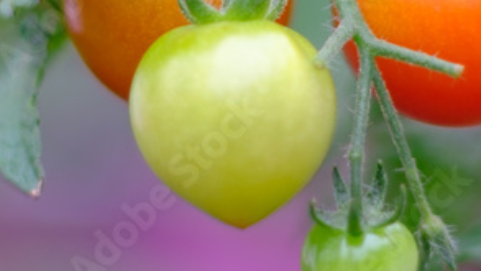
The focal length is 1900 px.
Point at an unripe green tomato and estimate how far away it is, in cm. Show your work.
Position in the image: (233, 115)
Edges: (145, 53), (314, 173)
Span in the image = sqrt((314 - 145)**2 + (173 - 53)**2) = 207 px
Actual span ~ 2.3 cm
Depth = focal length * actual span / span in the image = 1900 * 2.3 / 207 = 21.1 cm
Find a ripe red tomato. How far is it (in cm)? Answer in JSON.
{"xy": [470, 7], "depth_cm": 21.5}
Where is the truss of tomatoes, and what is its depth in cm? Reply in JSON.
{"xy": [243, 53], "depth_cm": 20.6}
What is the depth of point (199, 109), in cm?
20.5
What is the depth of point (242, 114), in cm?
20.4
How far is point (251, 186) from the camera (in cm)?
20.8
